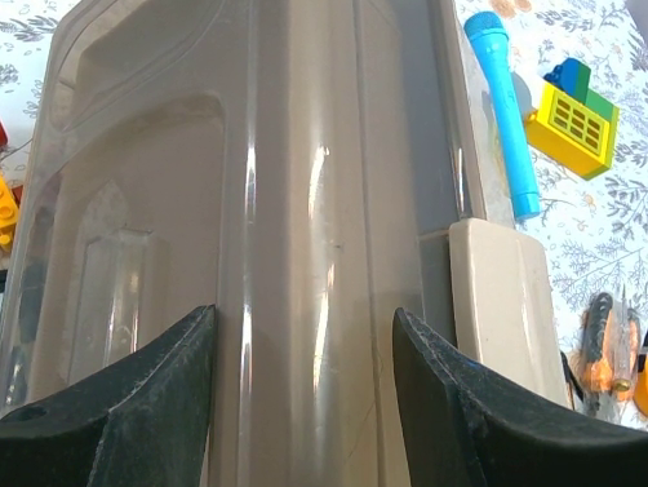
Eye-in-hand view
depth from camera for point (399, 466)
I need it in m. Approximately 0.142 m.
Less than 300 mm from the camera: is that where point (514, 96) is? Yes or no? No.
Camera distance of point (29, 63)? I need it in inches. I'd say 15.4 in.
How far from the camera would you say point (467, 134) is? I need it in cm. The camera is 21.1 cm from point (467, 134).
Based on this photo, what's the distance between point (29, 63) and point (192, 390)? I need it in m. Close to 0.387 m.
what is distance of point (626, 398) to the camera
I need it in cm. I'd say 48.1 cm.
